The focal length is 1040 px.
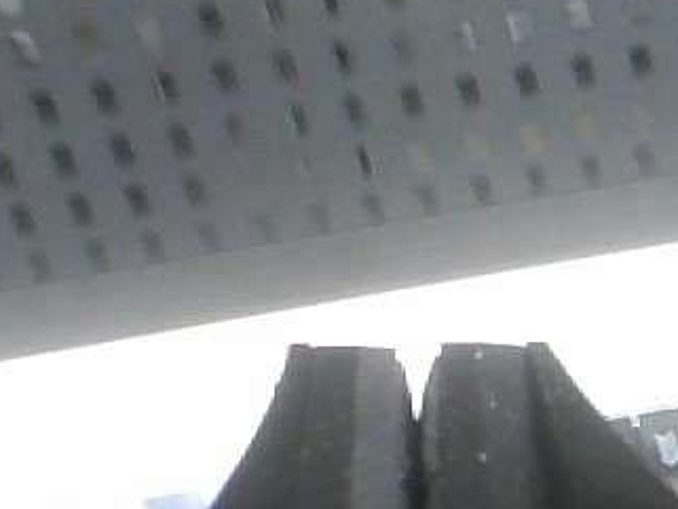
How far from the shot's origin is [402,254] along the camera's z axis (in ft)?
1.019

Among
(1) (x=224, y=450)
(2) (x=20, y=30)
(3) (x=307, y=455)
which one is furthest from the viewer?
(1) (x=224, y=450)

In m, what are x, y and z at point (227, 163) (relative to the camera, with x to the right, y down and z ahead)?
(-0.031, -0.025, 0.293)

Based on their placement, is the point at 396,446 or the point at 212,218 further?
the point at 212,218

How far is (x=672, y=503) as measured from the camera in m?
0.080

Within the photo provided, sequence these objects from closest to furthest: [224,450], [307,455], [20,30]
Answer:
[307,455]
[20,30]
[224,450]

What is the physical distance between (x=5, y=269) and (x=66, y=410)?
4.4cm

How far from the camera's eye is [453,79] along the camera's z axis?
0.919 feet

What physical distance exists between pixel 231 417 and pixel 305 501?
220 mm

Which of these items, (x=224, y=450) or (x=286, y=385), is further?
(x=224, y=450)

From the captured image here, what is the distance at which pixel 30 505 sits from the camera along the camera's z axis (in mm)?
305

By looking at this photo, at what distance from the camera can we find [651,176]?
0.299m

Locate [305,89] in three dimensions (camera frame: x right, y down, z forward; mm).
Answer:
(-9, -44, 281)

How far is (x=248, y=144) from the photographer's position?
0.289m

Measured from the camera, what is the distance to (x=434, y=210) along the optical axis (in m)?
0.303

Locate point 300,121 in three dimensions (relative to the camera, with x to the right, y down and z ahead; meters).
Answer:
(-0.011, -0.036, 0.286)

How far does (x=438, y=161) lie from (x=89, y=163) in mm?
96

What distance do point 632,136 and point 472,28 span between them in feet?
0.191

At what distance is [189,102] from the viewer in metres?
0.282

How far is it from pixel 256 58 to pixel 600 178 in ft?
0.345

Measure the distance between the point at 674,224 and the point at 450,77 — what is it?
0.085 m

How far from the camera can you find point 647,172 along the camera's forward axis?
0.298m
